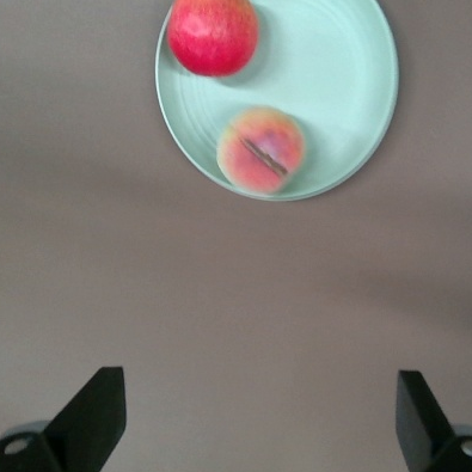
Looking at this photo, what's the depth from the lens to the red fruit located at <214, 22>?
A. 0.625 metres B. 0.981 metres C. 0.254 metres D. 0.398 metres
D
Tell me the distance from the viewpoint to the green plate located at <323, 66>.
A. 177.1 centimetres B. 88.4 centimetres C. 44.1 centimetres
C
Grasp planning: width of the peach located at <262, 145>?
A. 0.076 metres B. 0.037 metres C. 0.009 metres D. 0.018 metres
A
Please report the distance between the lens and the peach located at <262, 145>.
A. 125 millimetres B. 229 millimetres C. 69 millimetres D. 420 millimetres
D
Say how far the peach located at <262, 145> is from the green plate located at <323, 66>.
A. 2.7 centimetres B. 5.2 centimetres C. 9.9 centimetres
C
